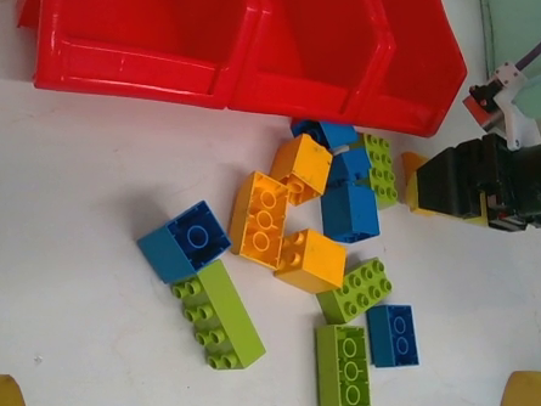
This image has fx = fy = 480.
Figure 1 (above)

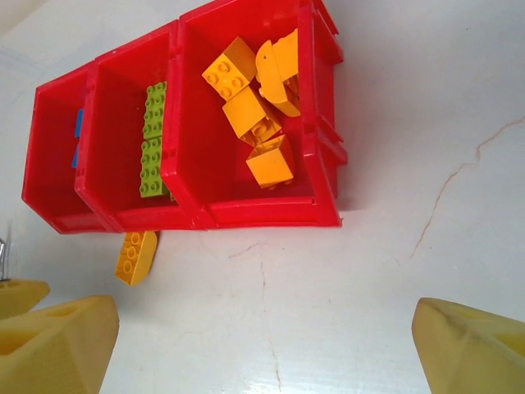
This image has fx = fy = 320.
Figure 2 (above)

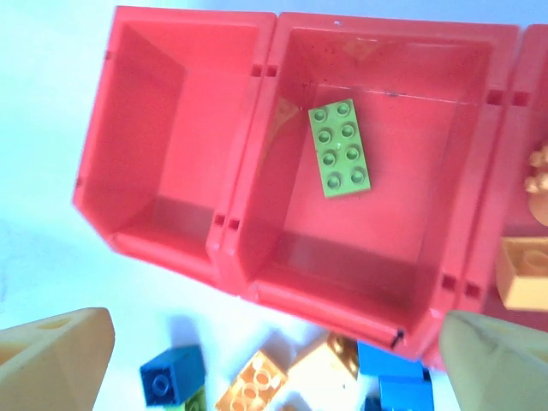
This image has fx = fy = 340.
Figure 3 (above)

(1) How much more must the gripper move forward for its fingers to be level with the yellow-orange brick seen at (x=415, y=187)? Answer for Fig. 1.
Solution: 33.4 cm from the fingertips.
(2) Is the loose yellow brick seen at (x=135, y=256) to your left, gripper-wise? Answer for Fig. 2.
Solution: Yes.
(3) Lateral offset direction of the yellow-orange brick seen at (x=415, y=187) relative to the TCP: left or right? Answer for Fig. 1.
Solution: It's right for the yellow-orange brick seen at (x=415, y=187).
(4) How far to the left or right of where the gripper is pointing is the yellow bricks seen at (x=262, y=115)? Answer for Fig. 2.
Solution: For the yellow bricks seen at (x=262, y=115): 0.2 cm left.
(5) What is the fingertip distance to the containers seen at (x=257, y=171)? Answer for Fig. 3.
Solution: The gap is 11.1 cm.
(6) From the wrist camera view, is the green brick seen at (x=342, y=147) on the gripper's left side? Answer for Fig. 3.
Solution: No.
